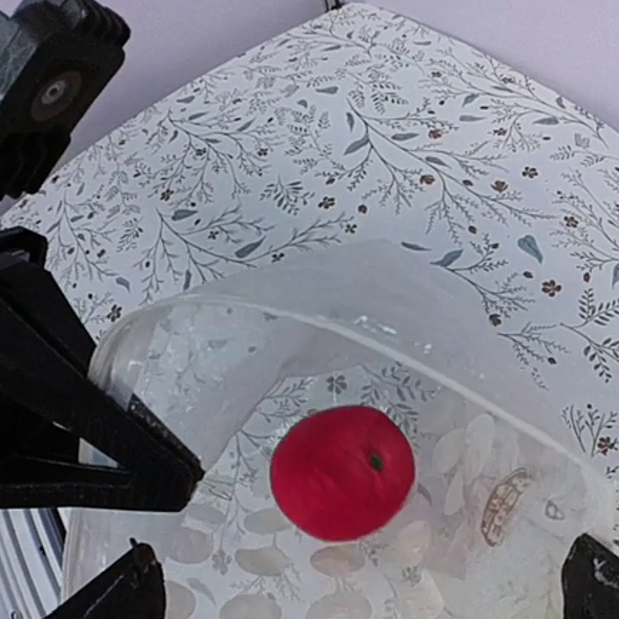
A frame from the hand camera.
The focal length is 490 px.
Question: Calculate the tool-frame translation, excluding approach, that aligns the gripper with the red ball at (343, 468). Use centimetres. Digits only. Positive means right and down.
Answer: -0.7, 8.7

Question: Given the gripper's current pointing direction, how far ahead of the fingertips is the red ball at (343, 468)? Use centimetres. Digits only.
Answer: 13.0

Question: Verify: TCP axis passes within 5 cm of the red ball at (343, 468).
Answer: no

